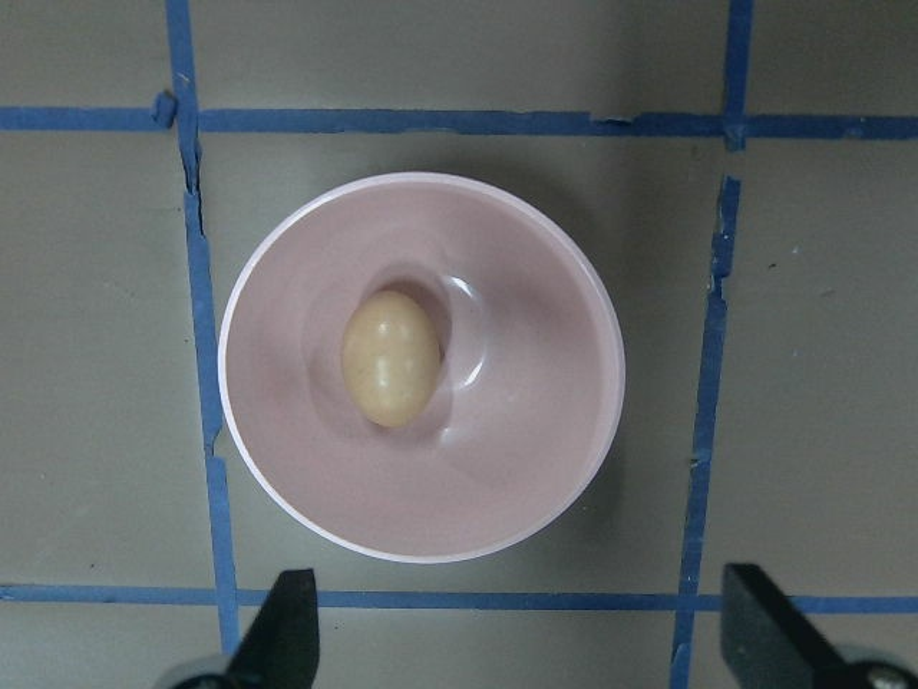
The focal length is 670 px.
The width across the egg at (x=390, y=348) works out to 1.7 inches.
